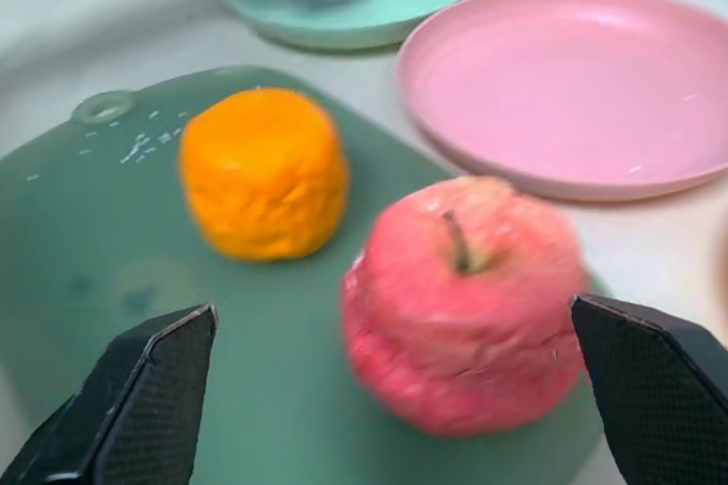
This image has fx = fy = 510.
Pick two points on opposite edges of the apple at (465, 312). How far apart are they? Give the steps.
Physical size ≈ 7.8 cm
Edges: (465, 177), (465, 435)
Size in the image = 435 − 177 = 258 px
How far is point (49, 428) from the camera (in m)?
0.061
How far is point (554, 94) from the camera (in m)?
0.295
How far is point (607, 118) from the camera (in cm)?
27.7
